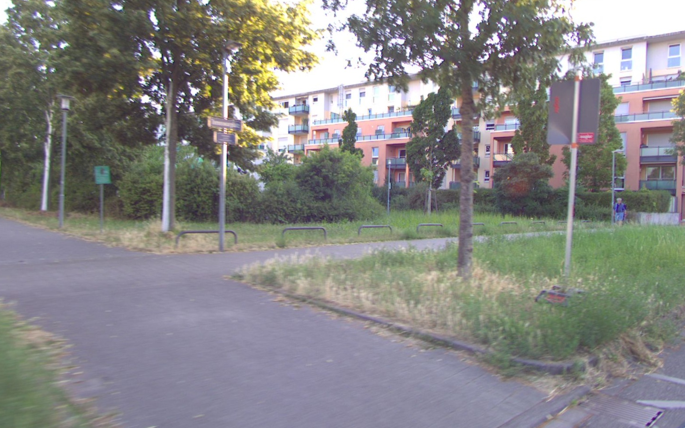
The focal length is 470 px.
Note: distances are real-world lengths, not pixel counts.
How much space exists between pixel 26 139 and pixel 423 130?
36616 millimetres

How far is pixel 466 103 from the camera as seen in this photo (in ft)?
24.2

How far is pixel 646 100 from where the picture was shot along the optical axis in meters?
43.7

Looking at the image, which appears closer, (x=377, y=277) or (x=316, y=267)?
(x=377, y=277)

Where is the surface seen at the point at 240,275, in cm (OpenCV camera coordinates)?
(-163, 94, 731)

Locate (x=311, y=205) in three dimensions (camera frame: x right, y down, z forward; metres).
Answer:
(-1.40, -0.36, 20.56)

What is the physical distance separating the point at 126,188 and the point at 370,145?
41178mm

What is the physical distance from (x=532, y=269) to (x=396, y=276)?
225cm

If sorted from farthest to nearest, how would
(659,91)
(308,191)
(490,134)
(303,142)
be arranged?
(303,142)
(490,134)
(659,91)
(308,191)

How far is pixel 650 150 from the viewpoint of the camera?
4243cm

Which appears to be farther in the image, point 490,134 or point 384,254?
point 490,134

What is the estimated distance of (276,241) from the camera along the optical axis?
1177cm

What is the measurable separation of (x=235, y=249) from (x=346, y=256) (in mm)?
2701

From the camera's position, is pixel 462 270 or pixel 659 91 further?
pixel 659 91

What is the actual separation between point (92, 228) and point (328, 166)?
33.6 ft

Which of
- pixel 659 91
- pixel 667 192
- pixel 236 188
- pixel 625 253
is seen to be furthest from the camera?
pixel 659 91

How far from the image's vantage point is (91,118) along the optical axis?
40.8 feet

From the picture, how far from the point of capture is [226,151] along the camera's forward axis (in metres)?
13.5

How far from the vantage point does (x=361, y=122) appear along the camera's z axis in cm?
6094

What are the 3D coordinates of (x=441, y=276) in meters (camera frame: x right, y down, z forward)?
(1.47, 0.90, 7.10)

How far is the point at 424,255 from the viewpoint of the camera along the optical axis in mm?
9954

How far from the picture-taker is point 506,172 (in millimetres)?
35016

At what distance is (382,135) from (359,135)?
3.33 m
